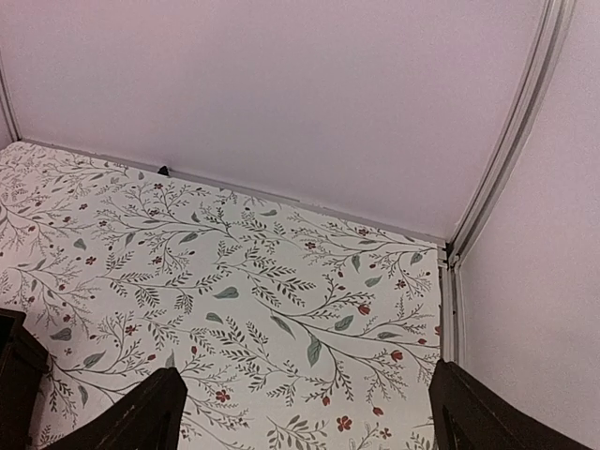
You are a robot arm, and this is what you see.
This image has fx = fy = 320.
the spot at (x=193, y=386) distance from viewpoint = 29.2cm
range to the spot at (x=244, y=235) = 46.9cm
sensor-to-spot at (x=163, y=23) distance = 41.4cm
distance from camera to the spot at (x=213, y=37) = 41.6cm
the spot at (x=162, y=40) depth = 43.4cm
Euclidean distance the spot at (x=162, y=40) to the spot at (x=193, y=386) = 50.5cm
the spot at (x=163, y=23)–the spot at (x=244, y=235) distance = 37.0cm
